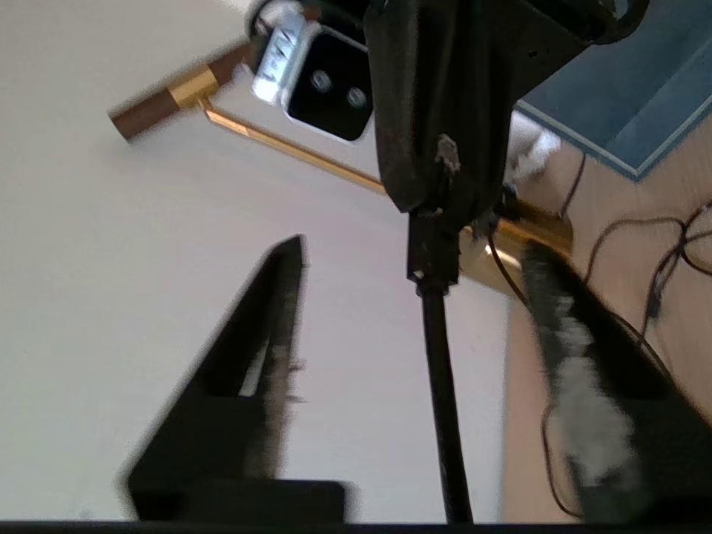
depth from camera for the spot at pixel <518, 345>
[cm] approx. 58.9 centimeters
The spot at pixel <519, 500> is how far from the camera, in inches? approx. 19.1 inches
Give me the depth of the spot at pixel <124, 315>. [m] approx. 0.475 meters
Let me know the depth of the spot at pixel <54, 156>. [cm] approx. 52.1 centimeters
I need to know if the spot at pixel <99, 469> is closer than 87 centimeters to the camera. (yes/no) yes
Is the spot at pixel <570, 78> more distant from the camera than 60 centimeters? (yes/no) no
